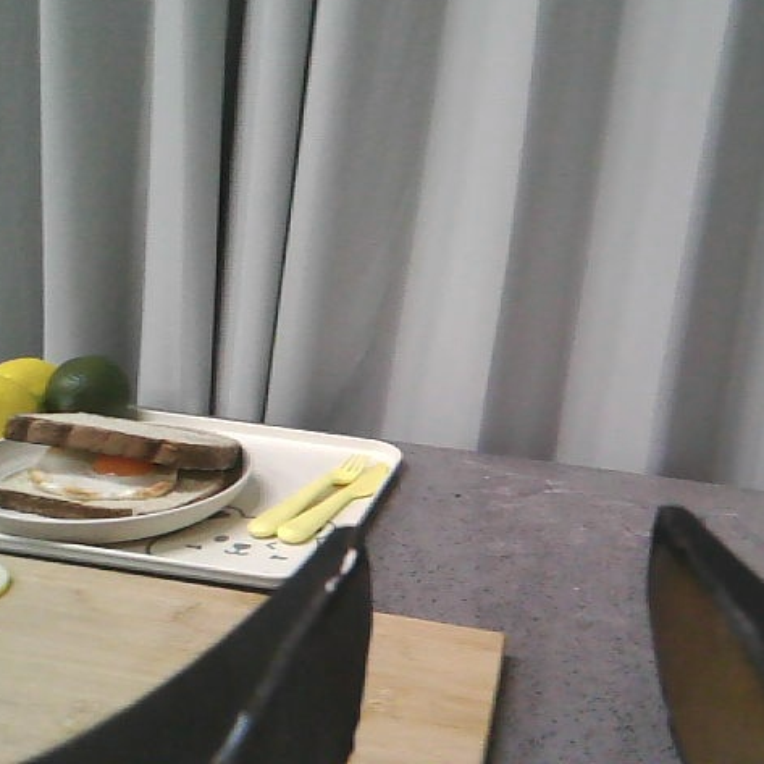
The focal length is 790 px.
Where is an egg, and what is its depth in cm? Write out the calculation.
Pixel: (70, 474)
Opposite edges: (31, 469), (172, 488)
Span in the image = √((172 - 31)² + (488 - 469)²) = 142 px
Real span ≈ 9.8 cm
Distance from the camera = focal length × real span / span in the image = 790 × 9.8 / 142 = 54.5 cm
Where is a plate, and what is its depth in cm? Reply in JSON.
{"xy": [97, 528], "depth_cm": 50.4}
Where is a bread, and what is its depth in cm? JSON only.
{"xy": [162, 444], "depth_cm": 56.4}
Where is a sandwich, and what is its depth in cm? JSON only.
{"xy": [105, 465], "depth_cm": 57.5}
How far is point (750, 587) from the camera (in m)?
0.09
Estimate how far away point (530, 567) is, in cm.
56.6
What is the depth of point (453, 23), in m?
0.75
